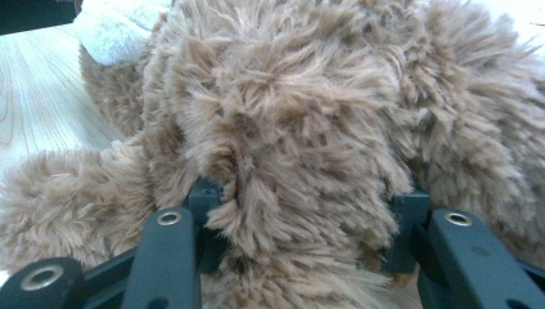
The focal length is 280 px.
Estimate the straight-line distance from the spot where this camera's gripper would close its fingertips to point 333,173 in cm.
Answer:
4.1

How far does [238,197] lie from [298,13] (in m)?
0.053

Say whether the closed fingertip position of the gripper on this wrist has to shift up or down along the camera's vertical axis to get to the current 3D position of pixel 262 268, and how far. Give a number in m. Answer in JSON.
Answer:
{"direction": "down", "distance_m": 0.025}

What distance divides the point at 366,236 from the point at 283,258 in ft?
0.076

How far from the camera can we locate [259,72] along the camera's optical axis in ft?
0.242

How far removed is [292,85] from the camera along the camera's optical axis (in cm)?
7.1

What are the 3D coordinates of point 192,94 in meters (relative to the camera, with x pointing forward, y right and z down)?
(0.080, -0.023, -0.017)

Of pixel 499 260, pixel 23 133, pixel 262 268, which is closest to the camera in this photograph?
pixel 499 260

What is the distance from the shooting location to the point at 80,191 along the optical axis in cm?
9.9

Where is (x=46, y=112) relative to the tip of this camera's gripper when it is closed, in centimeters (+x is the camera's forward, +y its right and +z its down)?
(11.7, -19.5, -4.1)

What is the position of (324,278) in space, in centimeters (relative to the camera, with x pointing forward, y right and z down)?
(7.6, 1.4, 3.4)

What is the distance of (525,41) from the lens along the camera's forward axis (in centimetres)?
7.1

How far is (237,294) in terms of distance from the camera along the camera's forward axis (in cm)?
7.7

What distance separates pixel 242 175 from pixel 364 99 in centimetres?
3.7

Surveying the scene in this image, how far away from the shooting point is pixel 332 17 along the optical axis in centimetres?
7.3

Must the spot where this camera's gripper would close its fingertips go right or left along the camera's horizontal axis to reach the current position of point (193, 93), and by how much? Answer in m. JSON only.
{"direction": "left", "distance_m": 0.031}

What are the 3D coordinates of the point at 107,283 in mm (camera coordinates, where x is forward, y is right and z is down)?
(61, -36, 28)

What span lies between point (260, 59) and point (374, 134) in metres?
0.036

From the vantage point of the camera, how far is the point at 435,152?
0.072m

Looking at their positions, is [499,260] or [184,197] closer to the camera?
[499,260]

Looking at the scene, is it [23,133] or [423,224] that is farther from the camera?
[23,133]

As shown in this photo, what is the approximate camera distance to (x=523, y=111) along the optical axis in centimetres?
6.8

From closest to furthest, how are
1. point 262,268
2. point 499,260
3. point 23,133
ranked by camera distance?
1. point 499,260
2. point 262,268
3. point 23,133

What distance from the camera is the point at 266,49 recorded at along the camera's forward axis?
0.075 m

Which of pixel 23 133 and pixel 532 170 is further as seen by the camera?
pixel 23 133

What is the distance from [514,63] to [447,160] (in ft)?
0.097
